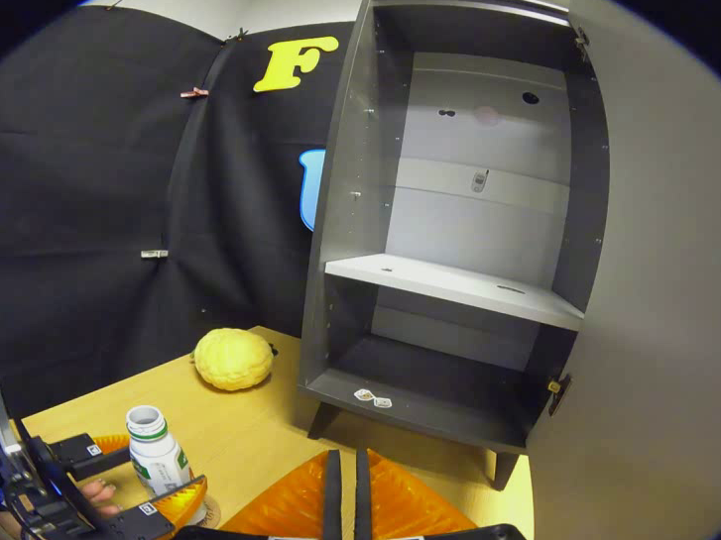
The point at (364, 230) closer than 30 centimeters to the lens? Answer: no
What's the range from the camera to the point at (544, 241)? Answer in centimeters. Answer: about 50.7 centimeters
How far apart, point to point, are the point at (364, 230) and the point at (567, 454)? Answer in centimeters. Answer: about 42.3 centimeters
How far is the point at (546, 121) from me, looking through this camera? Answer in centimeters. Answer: about 49.2 centimeters
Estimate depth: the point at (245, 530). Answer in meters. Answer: about 0.062 meters
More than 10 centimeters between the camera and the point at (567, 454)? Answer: yes
